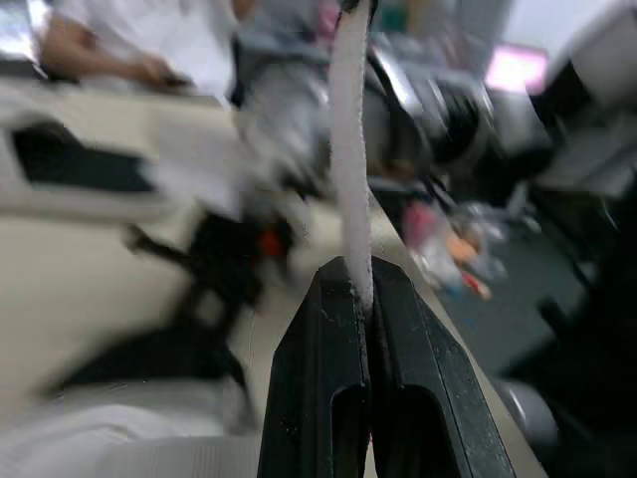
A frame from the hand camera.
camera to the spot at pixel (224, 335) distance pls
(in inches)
Its depth is about 8.0 in.
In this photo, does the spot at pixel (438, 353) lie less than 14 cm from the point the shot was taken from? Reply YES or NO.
YES
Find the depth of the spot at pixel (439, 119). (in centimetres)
The camera is 24.8 cm from the spot at pixel (439, 119).
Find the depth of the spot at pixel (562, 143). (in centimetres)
Its depth is about 27.7 cm.
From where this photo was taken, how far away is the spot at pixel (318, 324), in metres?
Estimated at 0.066 m.
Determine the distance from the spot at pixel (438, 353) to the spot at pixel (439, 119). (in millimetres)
That's roughly 214 mm.
